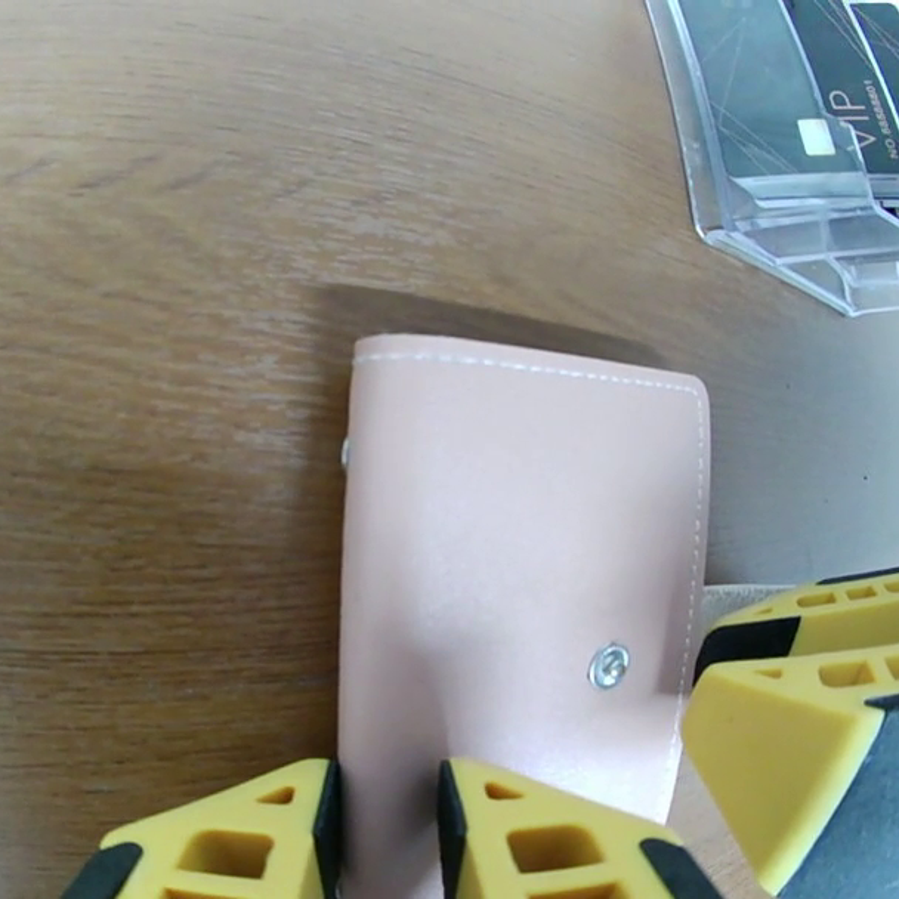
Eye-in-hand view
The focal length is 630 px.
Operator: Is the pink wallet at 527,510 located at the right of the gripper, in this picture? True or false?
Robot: true
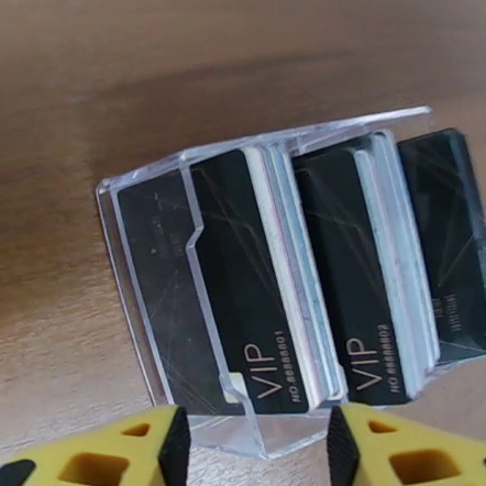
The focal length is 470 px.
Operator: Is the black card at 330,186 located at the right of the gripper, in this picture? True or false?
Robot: true
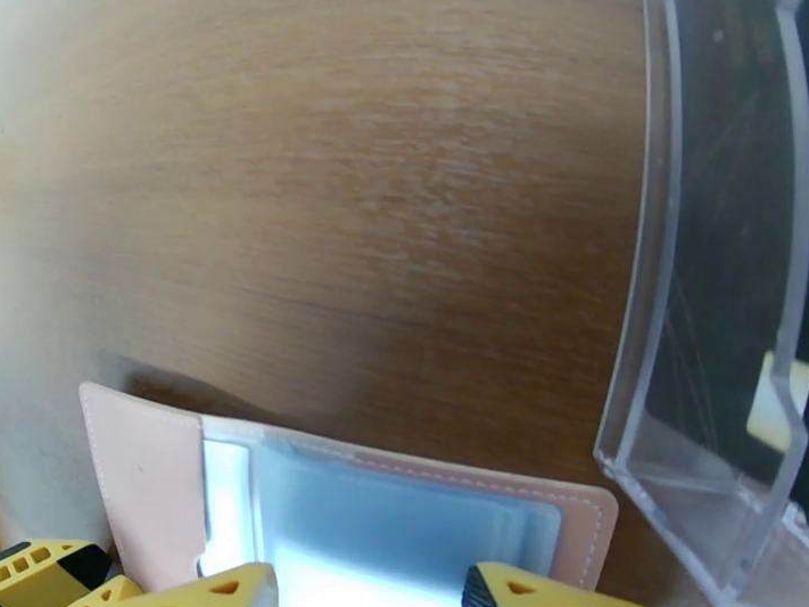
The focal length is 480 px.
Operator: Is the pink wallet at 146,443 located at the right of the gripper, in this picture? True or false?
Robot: false
